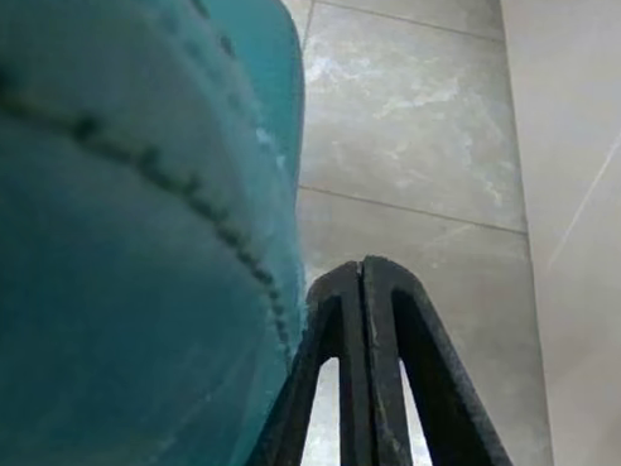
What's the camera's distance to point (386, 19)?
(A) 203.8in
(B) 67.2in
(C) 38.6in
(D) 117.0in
(B) 67.2in
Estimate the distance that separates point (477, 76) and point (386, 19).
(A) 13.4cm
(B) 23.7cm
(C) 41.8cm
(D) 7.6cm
(B) 23.7cm
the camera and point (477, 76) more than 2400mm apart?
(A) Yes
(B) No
(B) No
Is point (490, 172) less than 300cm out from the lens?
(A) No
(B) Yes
(B) Yes
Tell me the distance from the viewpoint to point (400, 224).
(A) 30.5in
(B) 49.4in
(B) 49.4in
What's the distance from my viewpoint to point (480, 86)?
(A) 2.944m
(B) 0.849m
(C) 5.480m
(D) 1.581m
(D) 1.581m
